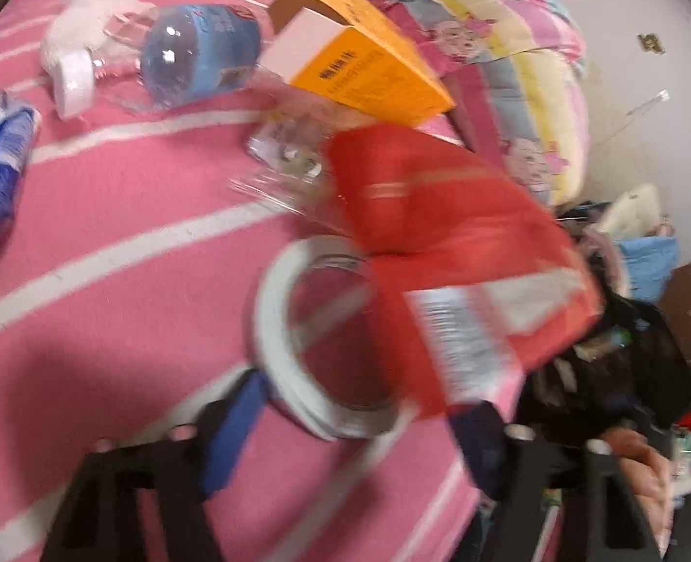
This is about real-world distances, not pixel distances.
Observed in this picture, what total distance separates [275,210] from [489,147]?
49.4 centimetres

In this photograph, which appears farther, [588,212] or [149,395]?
[588,212]

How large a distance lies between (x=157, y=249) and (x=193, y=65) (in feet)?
0.29

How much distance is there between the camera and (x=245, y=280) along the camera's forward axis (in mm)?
126

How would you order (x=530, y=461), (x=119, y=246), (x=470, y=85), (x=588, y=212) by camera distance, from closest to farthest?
(x=530, y=461)
(x=119, y=246)
(x=470, y=85)
(x=588, y=212)

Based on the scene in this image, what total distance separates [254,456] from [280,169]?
14.6 cm

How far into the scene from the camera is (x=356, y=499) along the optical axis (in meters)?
0.11

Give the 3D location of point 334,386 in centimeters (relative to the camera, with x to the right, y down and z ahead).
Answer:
(-0.5, 4.8, 13.1)

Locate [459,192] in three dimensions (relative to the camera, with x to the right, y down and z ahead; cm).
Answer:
(4.8, -3.7, 11.6)

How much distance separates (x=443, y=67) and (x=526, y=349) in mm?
585

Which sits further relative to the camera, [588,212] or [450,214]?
[588,212]

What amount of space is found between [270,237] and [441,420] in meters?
0.15

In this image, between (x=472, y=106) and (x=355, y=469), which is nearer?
(x=355, y=469)

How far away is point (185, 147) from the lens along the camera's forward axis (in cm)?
12.8

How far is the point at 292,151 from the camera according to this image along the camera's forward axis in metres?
0.16

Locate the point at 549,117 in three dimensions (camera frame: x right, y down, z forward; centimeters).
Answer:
(36.6, -30.2, 38.9)

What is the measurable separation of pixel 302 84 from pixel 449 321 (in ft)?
0.35

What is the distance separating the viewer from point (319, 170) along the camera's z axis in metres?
0.17

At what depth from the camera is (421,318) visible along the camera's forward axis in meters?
0.10

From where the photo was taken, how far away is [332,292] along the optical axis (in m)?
0.15

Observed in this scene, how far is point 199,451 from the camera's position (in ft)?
0.21

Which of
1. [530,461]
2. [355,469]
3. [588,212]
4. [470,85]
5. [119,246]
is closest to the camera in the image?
[530,461]

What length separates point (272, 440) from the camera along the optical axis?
10.2 centimetres
